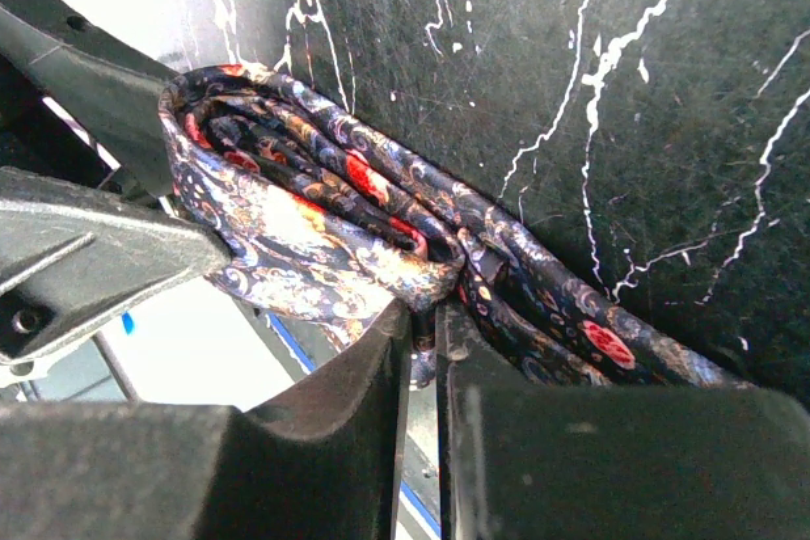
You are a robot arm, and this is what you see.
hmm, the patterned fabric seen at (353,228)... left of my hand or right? Left
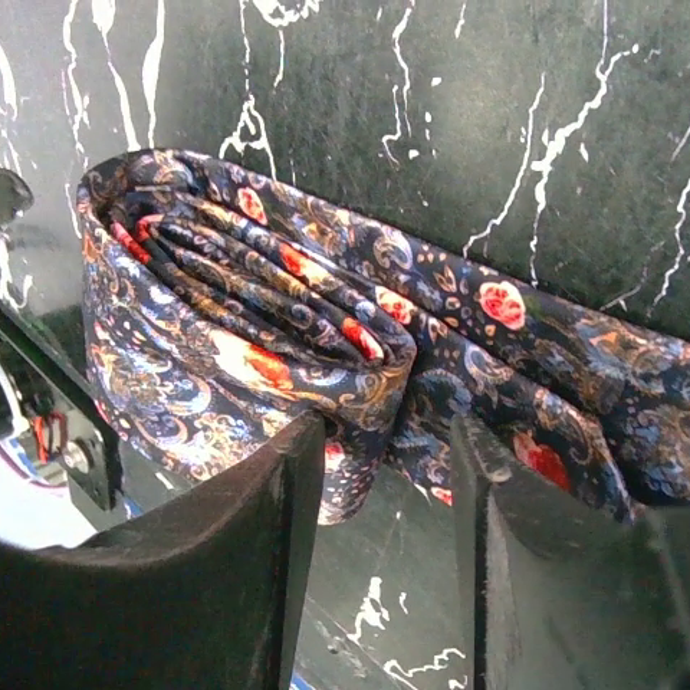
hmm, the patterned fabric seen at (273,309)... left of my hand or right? Left
